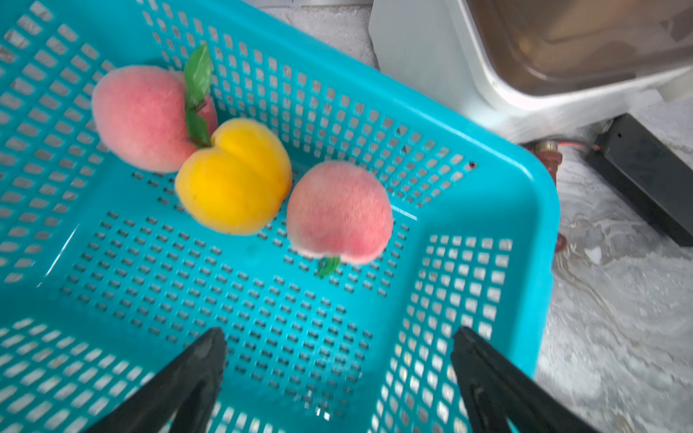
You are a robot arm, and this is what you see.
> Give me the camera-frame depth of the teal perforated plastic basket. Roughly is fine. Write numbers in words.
twenty centimetres
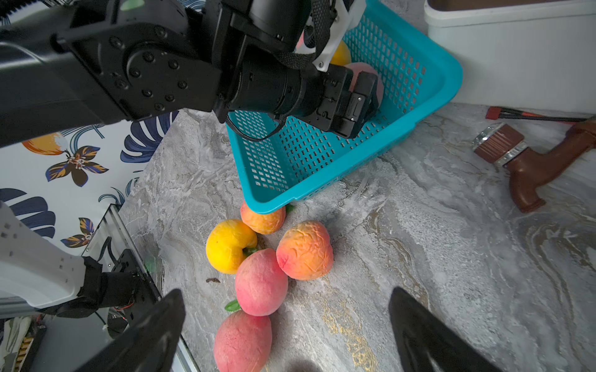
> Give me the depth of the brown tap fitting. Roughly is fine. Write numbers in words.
twenty-two centimetres
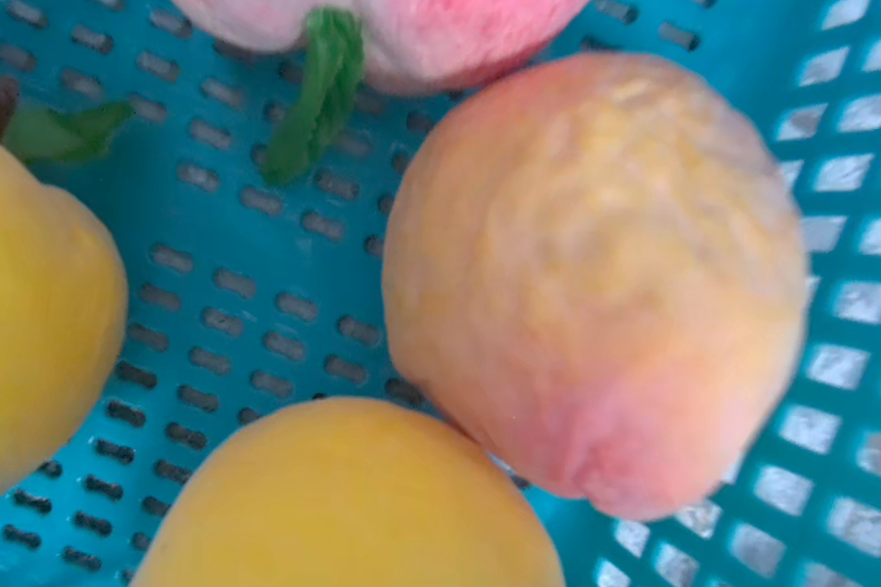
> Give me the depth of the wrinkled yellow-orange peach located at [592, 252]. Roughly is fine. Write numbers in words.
eight centimetres
